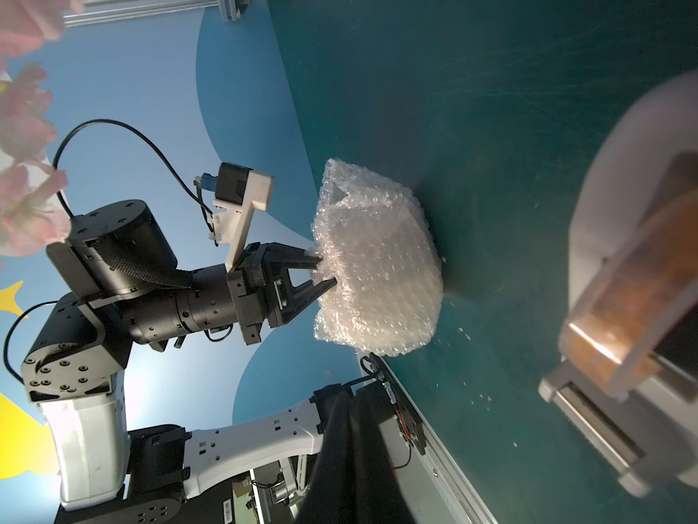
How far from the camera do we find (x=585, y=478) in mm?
170

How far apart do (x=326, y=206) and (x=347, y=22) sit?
0.569 feet

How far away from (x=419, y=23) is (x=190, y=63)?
68.9cm

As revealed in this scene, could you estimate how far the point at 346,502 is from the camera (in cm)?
6.2

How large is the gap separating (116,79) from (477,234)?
0.830m

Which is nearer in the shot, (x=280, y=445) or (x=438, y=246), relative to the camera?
(x=438, y=246)

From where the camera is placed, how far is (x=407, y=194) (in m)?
0.235

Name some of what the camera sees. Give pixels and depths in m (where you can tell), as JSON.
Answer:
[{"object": "bubble wrap", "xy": [379, 272], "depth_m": 0.225}, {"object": "cream tape dispenser", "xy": [674, 294]}]

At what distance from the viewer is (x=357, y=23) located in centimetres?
25.0

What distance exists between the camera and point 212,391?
2.848 feet

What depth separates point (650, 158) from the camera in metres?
0.097

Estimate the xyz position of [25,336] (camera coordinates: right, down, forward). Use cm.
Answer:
(-76.2, 16.1, 68.4)

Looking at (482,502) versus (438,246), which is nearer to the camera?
(438,246)

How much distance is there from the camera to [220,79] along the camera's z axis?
671 millimetres

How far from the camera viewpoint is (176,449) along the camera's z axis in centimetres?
43.7

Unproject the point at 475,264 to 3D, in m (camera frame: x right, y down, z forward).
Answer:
(0.086, 0.001, 0.201)

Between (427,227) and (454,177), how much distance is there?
55 millimetres

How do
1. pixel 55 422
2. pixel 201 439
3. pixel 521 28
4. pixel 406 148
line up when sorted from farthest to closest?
pixel 201 439 > pixel 55 422 > pixel 406 148 > pixel 521 28
